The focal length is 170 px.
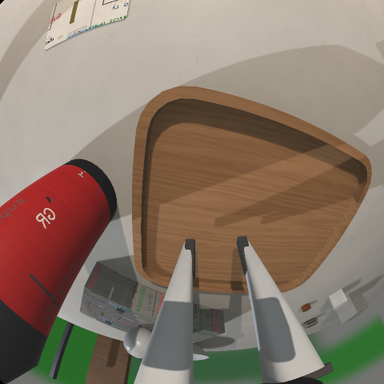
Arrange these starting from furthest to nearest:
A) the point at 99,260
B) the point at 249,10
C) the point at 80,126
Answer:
the point at 99,260 → the point at 80,126 → the point at 249,10

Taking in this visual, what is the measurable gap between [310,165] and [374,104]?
105mm

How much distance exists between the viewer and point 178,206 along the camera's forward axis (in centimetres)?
13.6

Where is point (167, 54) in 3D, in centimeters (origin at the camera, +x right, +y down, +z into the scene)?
(-1.8, -9.0, 8.8)

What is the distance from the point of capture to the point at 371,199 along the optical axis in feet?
0.41

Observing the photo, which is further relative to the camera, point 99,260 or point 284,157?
point 99,260

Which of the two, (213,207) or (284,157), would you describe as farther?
(213,207)

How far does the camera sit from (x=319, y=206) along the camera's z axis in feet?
0.43

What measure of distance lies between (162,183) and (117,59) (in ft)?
0.33

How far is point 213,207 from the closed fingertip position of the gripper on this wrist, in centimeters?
2.7

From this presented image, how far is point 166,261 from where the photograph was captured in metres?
0.17

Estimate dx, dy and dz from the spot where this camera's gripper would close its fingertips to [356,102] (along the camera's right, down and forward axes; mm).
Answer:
(120, -117, -47)

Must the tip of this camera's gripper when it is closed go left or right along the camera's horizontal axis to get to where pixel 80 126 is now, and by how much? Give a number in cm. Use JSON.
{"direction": "left", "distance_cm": 10.9}

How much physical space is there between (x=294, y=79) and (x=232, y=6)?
0.07 m

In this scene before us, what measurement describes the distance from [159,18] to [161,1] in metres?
0.02

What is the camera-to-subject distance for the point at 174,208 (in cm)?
13.7

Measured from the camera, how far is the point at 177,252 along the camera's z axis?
160mm

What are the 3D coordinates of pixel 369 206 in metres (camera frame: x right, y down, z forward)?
(0.214, 0.017, 0.130)

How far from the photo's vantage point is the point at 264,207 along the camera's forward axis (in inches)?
5.23

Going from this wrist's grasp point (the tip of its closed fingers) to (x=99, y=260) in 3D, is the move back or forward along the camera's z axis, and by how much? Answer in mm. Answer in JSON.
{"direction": "forward", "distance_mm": 50}

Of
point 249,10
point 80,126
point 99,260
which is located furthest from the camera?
point 99,260

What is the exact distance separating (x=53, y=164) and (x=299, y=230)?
0.25m

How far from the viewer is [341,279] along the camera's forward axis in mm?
200

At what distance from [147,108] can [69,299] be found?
1.422 feet

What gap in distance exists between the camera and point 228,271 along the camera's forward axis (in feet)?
0.56

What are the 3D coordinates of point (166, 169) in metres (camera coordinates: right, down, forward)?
(-0.018, -0.016, 0.123)
